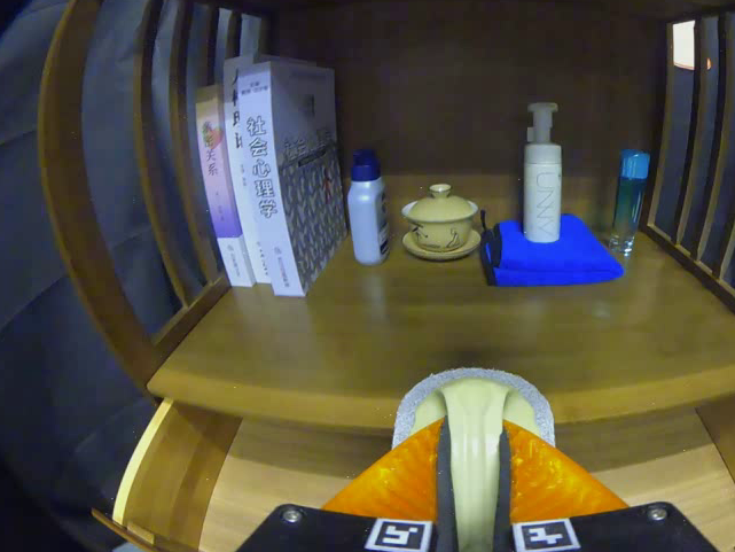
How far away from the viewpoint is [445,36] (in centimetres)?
36.4

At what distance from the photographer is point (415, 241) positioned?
0.41 m

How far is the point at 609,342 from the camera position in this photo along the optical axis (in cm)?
24.4

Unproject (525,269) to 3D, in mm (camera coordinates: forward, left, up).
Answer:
(338, -151, 7)

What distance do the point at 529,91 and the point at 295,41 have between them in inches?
12.41

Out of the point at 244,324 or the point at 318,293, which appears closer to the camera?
the point at 244,324

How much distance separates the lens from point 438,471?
9.9 cm

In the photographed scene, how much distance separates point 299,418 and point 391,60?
17.48 inches

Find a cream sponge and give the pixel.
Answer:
[472,411]

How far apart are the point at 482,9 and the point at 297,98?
26.5cm

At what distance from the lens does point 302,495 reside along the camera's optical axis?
0.913 feet

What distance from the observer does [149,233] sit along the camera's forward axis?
0.958 feet

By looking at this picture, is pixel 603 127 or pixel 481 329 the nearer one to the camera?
pixel 481 329

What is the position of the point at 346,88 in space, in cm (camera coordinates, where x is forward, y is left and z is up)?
(42.4, 4.2, 26.8)

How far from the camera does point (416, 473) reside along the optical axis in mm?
100

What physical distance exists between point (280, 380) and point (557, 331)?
0.723ft

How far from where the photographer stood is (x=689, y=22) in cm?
21.0

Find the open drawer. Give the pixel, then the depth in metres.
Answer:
(280, 480), 0.295 metres
